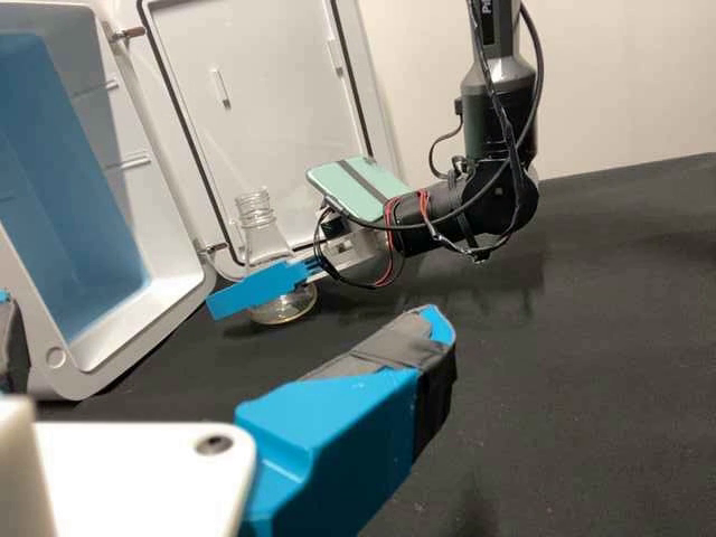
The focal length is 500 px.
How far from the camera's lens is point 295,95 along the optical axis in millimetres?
599

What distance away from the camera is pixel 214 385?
0.446m

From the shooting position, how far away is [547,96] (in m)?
0.699

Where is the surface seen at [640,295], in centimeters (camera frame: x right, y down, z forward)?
(22.7, 2.1, 40.4)

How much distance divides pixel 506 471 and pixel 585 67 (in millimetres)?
593

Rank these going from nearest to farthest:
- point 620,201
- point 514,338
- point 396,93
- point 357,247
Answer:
point 514,338
point 357,247
point 620,201
point 396,93

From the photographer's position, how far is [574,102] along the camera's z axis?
694mm

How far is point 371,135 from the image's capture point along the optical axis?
0.629 metres

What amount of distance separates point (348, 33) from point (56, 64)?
1.074 feet

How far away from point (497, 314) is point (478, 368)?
0.077 metres

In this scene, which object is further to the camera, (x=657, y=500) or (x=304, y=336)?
(x=304, y=336)

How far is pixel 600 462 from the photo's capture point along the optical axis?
271 mm

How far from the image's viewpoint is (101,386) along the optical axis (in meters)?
0.477

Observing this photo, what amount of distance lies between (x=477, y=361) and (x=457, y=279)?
150 millimetres

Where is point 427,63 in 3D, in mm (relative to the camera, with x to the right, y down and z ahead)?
(103, -293, 712)

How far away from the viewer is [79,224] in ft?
2.140

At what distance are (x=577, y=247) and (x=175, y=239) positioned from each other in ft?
1.526

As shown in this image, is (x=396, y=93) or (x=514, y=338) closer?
(x=514, y=338)

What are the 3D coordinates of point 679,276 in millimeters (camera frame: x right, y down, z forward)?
(265, 5, 415)

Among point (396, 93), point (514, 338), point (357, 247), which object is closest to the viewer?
point (514, 338)

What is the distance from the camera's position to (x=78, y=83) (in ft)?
1.861

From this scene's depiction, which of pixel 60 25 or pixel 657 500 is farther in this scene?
pixel 60 25

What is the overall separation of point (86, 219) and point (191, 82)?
0.750ft
